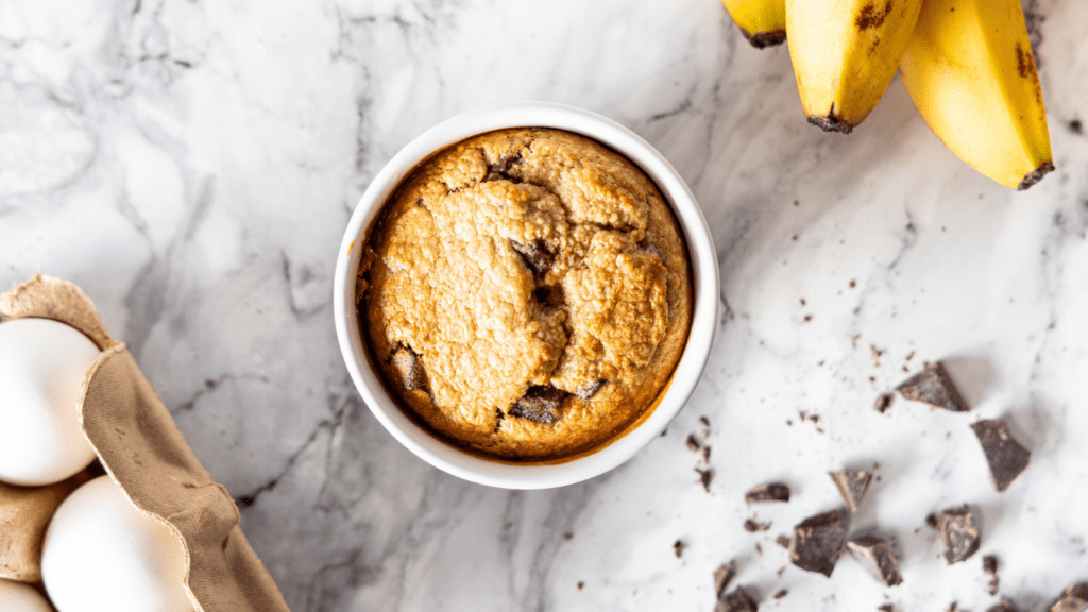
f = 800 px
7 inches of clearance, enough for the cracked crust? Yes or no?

Yes.

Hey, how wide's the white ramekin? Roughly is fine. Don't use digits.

Four inches.

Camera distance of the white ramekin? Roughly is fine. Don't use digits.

Eight inches.

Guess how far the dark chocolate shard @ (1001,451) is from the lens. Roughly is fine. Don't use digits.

Ten inches.

